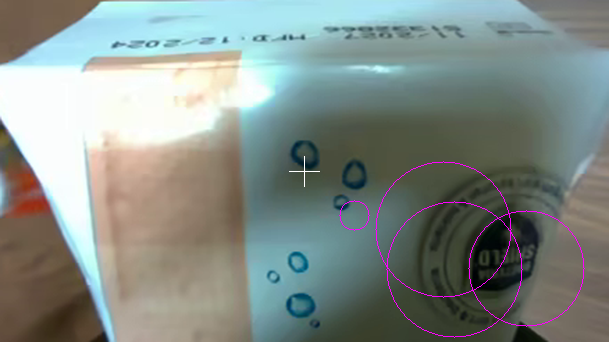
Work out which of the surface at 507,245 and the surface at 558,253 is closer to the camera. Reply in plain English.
The surface at 507,245 is closer.
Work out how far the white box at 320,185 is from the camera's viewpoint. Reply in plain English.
I'd estimate 53 mm.
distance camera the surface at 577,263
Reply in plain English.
286 mm or so.
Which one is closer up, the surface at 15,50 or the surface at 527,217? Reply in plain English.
That's the surface at 527,217.
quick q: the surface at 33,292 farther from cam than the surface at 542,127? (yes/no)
yes
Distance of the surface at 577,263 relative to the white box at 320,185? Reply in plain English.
approx 296 mm
